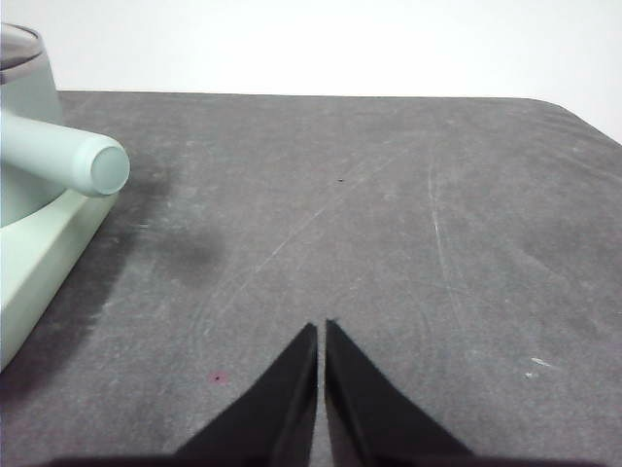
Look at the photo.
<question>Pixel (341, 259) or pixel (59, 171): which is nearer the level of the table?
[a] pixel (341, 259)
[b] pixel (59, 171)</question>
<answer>[a] pixel (341, 259)</answer>
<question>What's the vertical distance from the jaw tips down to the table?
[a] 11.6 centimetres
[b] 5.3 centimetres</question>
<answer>[a] 11.6 centimetres</answer>
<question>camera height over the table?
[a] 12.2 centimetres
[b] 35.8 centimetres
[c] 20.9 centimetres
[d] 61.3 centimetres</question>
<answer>[c] 20.9 centimetres</answer>
